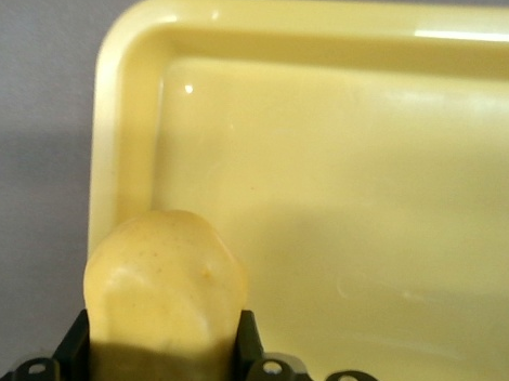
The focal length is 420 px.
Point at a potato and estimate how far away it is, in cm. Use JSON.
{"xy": [164, 306], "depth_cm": 12.5}
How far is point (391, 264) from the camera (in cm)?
21.2
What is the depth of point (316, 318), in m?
0.226
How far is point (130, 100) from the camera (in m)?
0.221
